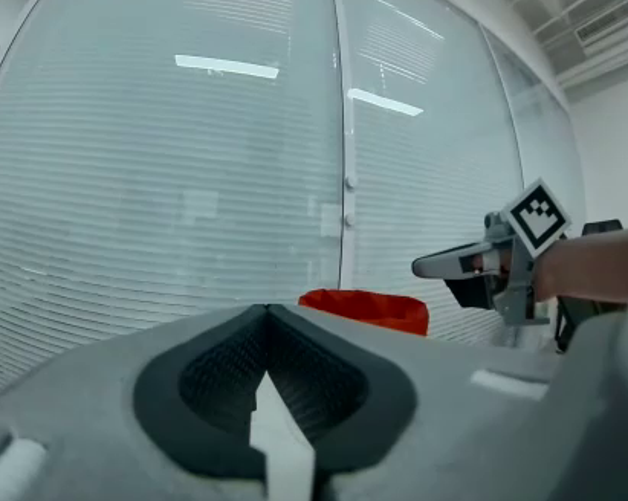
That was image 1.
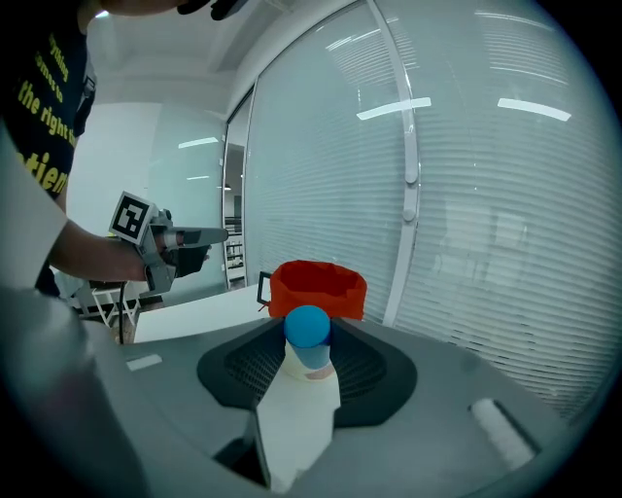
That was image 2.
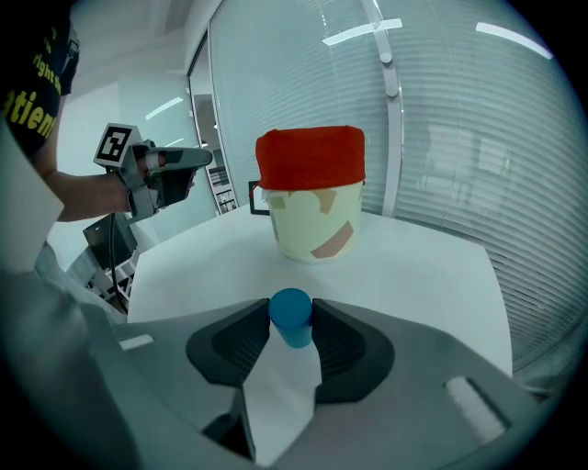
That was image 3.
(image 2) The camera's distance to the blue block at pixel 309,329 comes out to 0.092 m.
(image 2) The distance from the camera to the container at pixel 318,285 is 0.352 m.
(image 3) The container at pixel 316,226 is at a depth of 0.197 m.
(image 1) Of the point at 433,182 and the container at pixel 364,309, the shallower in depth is the container at pixel 364,309.
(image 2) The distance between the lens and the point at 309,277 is 0.349 m.
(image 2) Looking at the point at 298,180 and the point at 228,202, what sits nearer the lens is the point at 298,180.
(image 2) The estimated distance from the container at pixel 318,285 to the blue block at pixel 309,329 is 0.264 m.
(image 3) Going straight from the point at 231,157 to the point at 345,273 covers 1.073 m.
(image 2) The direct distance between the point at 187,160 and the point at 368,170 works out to 1.953 m.
